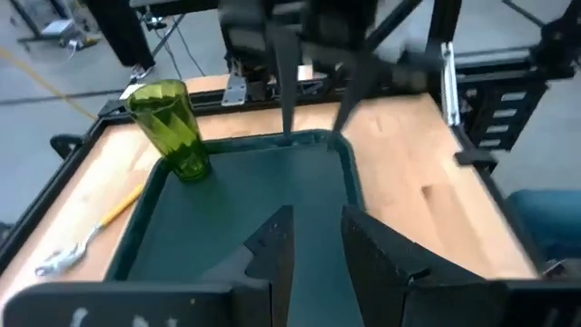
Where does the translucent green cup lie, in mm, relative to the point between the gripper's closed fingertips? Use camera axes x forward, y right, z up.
343, -218, 116

